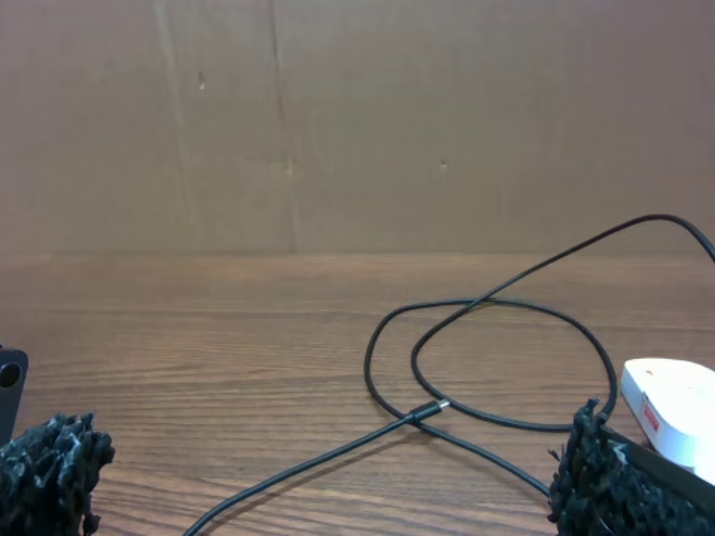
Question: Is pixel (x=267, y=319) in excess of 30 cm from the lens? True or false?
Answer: True.

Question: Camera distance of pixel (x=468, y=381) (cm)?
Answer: Its depth is about 39.7 cm.

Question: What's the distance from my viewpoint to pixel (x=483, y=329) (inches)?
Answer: That's 18.4 in.

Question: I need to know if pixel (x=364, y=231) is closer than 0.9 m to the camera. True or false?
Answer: True.

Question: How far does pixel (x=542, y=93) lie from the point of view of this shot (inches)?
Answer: Around 21.6 in.

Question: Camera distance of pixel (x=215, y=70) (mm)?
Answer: Looks like 581 mm.

